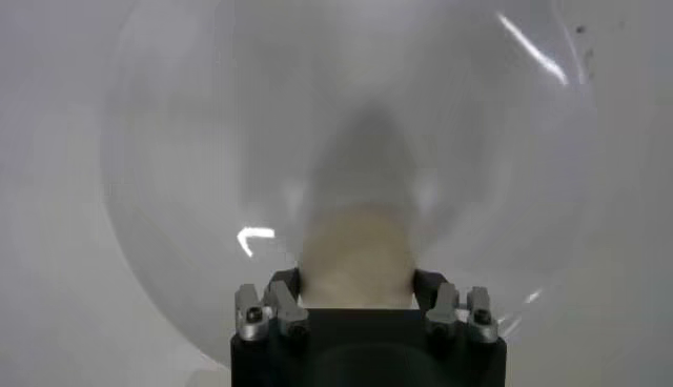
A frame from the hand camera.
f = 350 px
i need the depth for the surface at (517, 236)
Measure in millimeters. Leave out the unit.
248

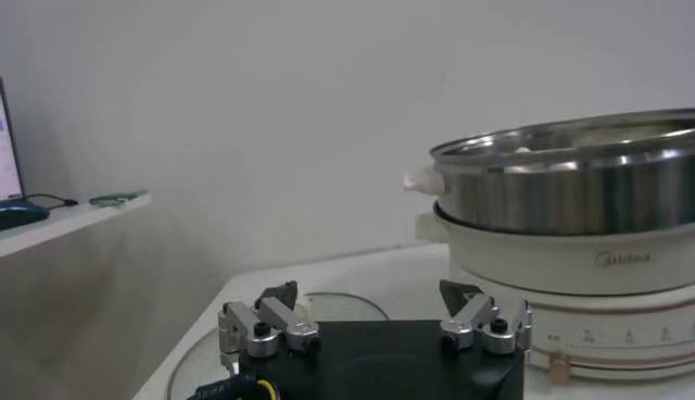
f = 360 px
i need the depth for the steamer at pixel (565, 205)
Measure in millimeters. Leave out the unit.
290

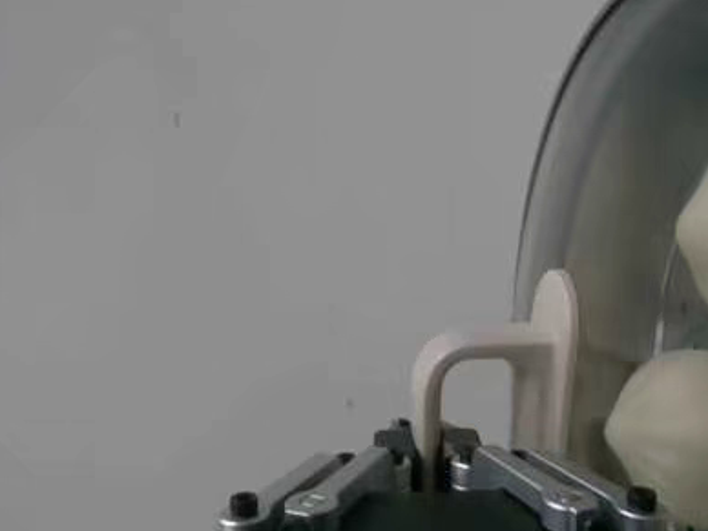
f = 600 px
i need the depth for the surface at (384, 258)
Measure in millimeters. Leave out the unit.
482

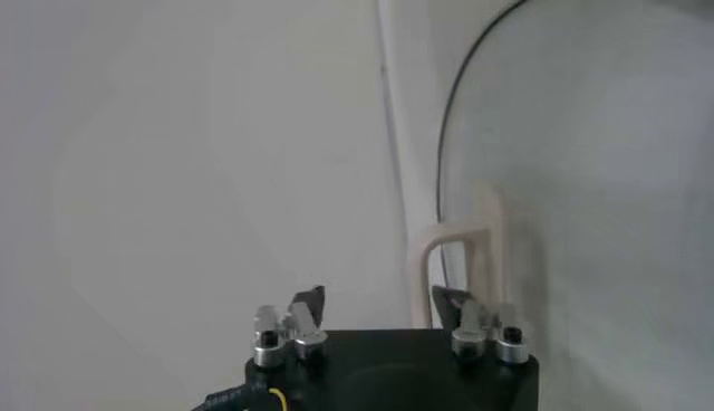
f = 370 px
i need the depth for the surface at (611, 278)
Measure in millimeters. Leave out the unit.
147

